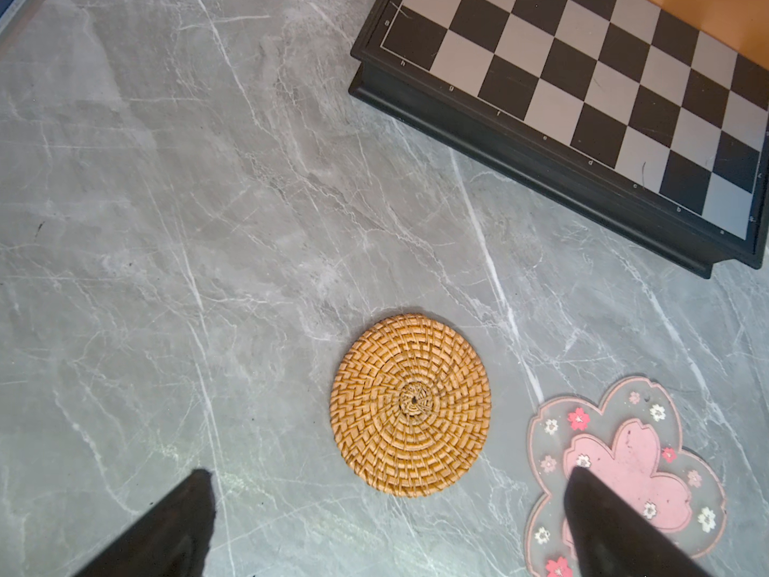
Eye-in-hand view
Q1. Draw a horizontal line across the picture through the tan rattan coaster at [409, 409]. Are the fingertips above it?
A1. no

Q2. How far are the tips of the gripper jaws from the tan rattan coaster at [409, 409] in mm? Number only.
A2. 146

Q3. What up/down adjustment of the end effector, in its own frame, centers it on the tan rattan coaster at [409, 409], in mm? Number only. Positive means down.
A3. 88

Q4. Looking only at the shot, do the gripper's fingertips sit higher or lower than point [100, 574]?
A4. higher

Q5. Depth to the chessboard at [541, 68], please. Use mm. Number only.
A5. 256

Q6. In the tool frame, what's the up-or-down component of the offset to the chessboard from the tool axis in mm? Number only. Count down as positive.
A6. -100

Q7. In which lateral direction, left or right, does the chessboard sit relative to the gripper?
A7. right

